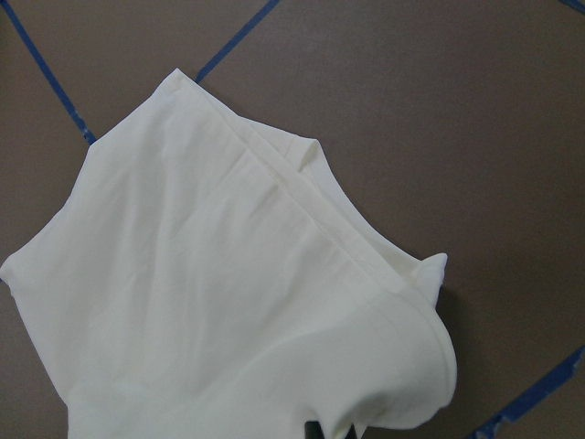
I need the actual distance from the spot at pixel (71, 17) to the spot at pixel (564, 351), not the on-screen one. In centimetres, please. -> ~62 cm
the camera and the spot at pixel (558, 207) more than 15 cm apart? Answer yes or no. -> yes
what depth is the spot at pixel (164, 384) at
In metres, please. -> ~0.37 m
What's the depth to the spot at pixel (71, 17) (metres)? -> ~0.52 m
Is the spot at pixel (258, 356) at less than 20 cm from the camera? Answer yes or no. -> no
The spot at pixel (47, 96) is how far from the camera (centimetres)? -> ~51 cm
